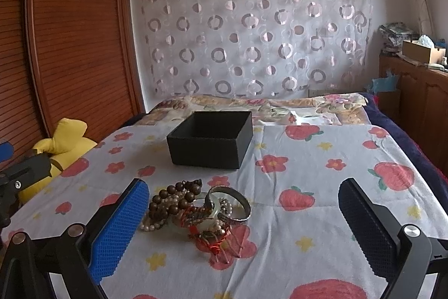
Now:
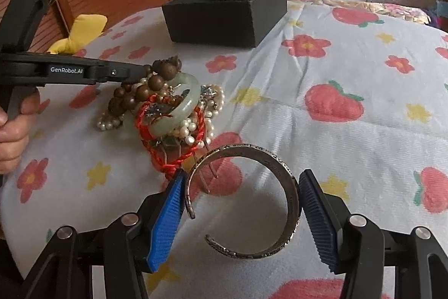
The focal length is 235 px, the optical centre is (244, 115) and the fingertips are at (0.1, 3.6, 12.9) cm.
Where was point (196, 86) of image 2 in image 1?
[216, 199]
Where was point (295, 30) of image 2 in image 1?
[262, 152]
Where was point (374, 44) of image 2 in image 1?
[316, 153]
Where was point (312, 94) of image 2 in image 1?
[282, 196]
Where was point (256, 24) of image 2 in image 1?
[239, 154]
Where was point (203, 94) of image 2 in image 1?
[221, 204]
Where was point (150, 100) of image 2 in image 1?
[187, 210]
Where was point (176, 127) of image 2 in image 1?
[212, 225]
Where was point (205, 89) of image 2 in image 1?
[221, 201]
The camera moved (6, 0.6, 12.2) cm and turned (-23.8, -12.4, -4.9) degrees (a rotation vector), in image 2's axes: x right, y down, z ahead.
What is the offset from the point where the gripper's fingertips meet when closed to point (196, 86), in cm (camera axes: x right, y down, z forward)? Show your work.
Same point in image 1: (216, 199)
Lens distortion: small
Corrected for the turn = (216, 199) rotated by (23.8, 12.4, 4.9) degrees = (265, 97)
Shift in x = 265 - 196 = 69 px
Pixels from centre = 265 - 244 = 21 px
Depth = (focal length × move right - pixels from centre × move ahead) / shift = (235 × 6 - 21 × 12.2) / 69 = (1410 - 256.2) / 69 = 1153.8 / 69 = 16.7 cm
Right of the camera = (x - centre x) × depth / focal length = (196 - 244) × 16.7 / 235 = -3.4 cm
Down from the camera = (y - centre y) × depth / focal length = (86 - 115) × 16.7 / 235 = -2.1 cm
From the fingertips = (right, down, depth) - fingertips = (-3.4, -2.1, 16.7) - (0.1, 3.6, 12.9) = (-3.5, -5.7, 3.8) cm
If I closed now, would that point be between the fingertips? no
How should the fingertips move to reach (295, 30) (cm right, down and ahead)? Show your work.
Same point in image 1: (262, 152)
Lens distortion: too large to triangulate
Depth by eye ≈ 28.0 cm
Right of the camera ≈ 6.6 cm
Down from the camera ≈ -10.9 cm
From the fingertips = (right, down, depth) - fingertips = (6.6, -10.9, 28.0) - (0.1, 3.6, 12.9) = (6.5, -14.5, 15.1) cm
If I closed now, would that point be between the fingertips? no
